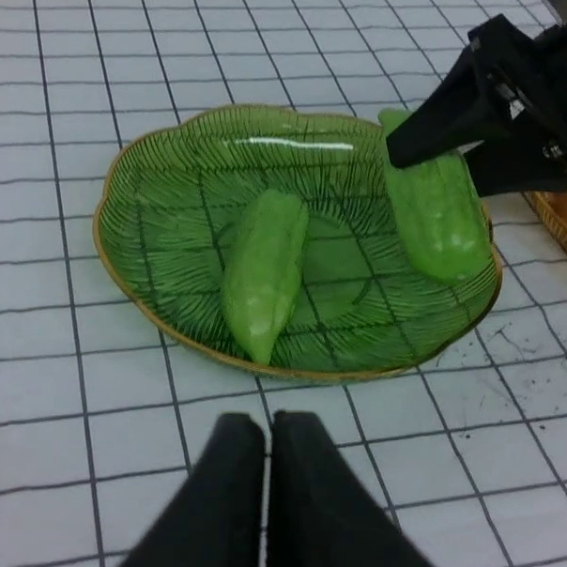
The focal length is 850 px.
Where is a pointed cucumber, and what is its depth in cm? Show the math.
Position in the image: (263, 265)
Edge pixels: (224, 271), (301, 281)
Size in pixels = √((301 - 224)² + (281 - 271)²) = 78 px
Actual size ≈ 4.4 cm
Distance = focal length · actual size / size in pixels = 850 · 4.4 / 78 = 47.9 cm
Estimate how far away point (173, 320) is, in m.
0.490
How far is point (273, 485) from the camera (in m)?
0.101
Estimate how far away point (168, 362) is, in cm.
47.2
